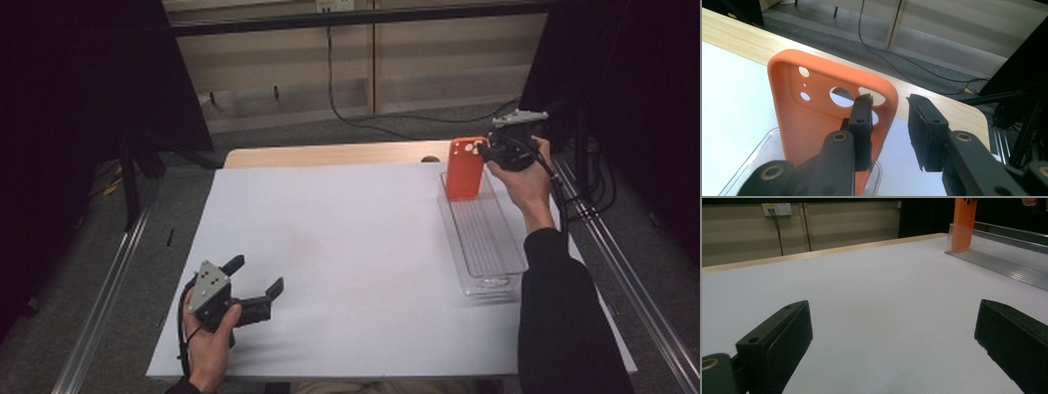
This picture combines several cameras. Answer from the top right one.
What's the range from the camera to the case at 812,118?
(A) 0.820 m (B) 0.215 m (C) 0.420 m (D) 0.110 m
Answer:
D
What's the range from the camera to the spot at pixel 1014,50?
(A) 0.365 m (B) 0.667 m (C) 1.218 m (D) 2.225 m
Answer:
C
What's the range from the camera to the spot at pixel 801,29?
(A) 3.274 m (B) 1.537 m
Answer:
B
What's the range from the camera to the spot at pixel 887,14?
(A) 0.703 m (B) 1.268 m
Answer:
B
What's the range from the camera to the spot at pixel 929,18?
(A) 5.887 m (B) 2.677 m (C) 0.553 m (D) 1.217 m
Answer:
D
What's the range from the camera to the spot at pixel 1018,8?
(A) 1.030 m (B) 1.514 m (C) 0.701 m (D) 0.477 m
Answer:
A
